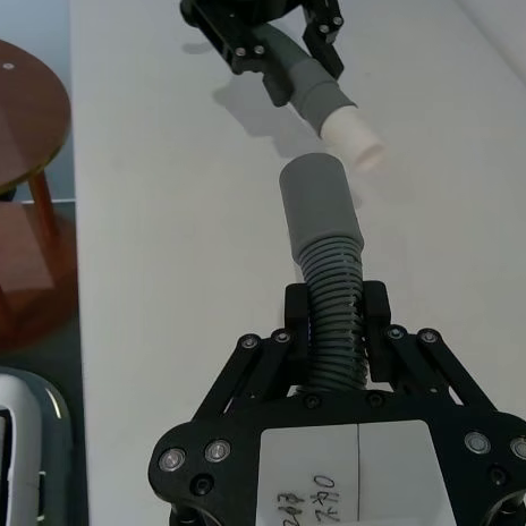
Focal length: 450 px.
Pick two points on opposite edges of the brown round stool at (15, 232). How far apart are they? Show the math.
Real size: about 59.4 cm
Opposite edges: (15, 47), (15, 347)
Size in pixels = 347 - 47 = 300 px
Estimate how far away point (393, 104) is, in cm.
50.6
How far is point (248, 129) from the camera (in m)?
0.43
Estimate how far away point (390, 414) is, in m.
0.12
